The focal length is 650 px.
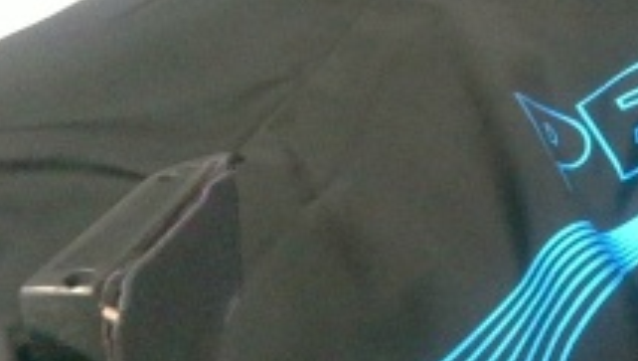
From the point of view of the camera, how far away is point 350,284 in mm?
217

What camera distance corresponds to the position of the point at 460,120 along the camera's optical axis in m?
0.247

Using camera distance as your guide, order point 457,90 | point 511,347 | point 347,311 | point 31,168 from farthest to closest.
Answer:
1. point 31,168
2. point 457,90
3. point 347,311
4. point 511,347

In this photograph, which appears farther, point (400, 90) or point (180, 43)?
point (180, 43)

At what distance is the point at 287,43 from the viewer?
1.002 ft

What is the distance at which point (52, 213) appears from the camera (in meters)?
0.276

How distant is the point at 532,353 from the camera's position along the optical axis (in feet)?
0.599

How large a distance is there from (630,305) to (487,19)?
0.461 feet

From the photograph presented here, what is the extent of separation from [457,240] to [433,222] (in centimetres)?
1.2

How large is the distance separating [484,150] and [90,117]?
178mm

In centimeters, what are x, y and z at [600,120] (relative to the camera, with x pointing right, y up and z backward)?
(10.3, 2.2, -22.3)

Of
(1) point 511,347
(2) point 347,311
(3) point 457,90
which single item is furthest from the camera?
(3) point 457,90

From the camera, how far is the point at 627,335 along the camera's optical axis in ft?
0.586

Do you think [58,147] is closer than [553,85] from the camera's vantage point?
No

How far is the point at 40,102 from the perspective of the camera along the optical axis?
32.3cm

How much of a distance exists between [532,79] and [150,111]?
0.166 m

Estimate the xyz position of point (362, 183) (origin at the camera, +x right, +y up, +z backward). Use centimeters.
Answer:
(1.7, -0.1, -24.2)

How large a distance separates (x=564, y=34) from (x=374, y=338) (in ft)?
0.472

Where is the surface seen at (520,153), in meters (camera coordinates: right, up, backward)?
(0.074, 0.010, -0.229)

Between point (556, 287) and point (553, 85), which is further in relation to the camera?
point (553, 85)

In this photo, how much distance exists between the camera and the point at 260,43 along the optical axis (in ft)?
1.020

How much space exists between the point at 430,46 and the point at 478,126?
0.050 meters

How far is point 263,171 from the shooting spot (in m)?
0.259
